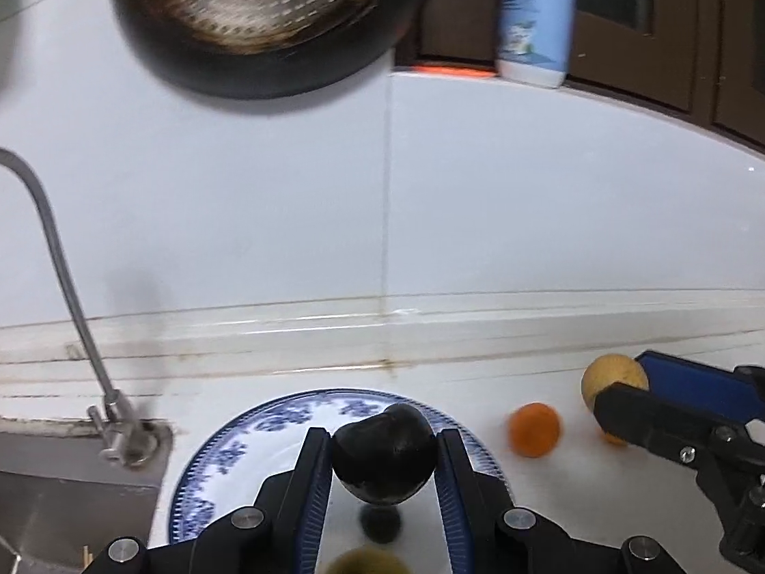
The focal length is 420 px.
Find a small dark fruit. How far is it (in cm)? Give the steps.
Position in the image: (385, 456)
Edge pixels: (338, 478), (434, 437)
Span in pixels = sqrt((434 - 338)^2 + (478 - 437)^2) = 104 px
Physical span ≈ 2.9 cm
Depth = focal length * physical span / span in pixels = 420 * 2.9 / 104 = 11.7 cm
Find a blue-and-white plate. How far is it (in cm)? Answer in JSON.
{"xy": [259, 444], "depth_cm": 28.3}
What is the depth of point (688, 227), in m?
0.35
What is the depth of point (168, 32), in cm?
18.2
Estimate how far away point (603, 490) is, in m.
0.26
